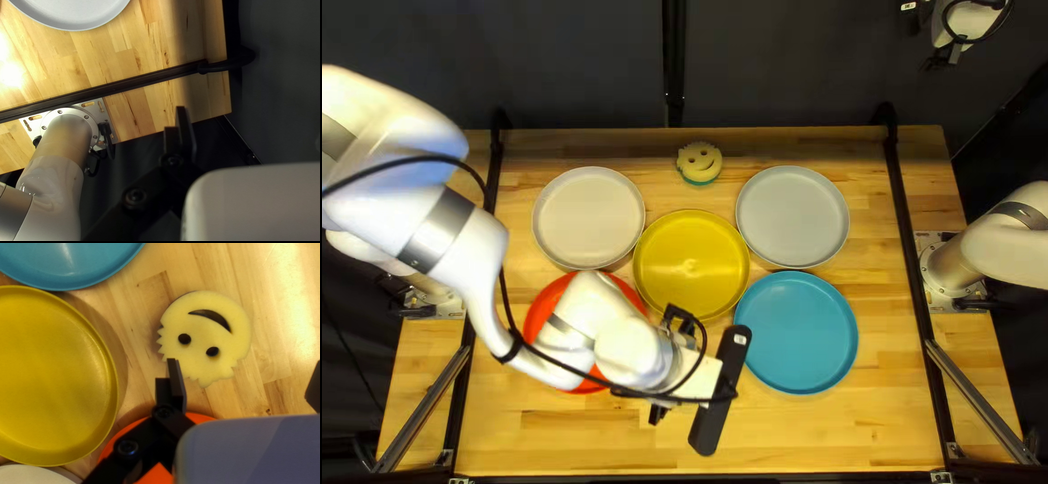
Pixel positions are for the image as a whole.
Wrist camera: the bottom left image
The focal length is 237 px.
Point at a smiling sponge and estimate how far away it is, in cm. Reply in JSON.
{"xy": [215, 330], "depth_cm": 25.4}
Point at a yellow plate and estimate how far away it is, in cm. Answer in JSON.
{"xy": [28, 377], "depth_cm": 33.6}
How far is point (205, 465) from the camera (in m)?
0.066
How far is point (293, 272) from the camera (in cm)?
26.2
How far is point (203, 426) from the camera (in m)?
0.079
